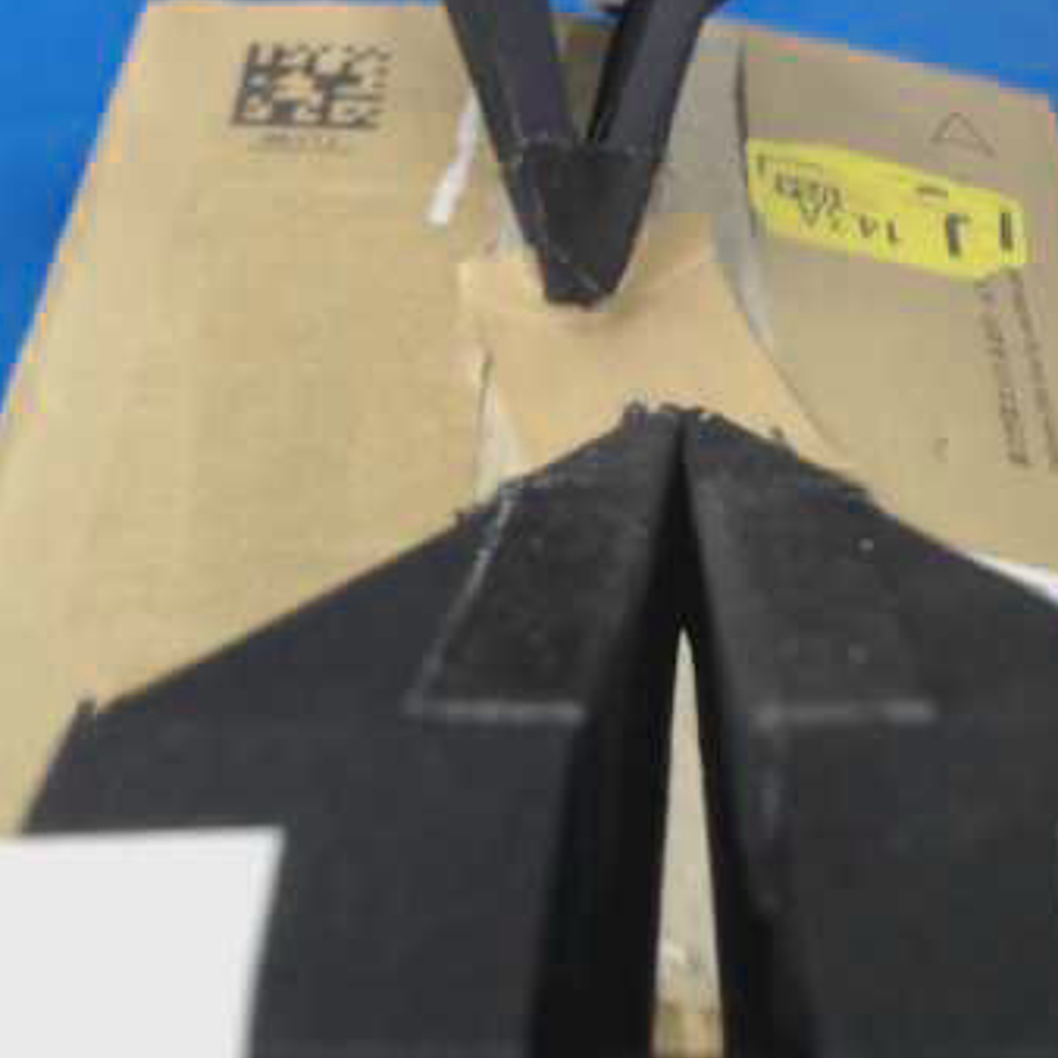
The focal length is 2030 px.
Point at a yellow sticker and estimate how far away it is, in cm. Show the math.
Position in the image: (818, 192)
Endpoints: (750, 177), (1026, 246)
Apparent span = √((1026 − 750)² + (246 − 177)²) = 284 px
Physical span ≈ 6.2 cm
Depth = focal length × physical span ÷ apparent span = 2030 × 6.2 ÷ 284 = 44.3 cm
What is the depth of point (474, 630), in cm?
10.9
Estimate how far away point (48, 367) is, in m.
0.35
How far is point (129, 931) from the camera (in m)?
0.08
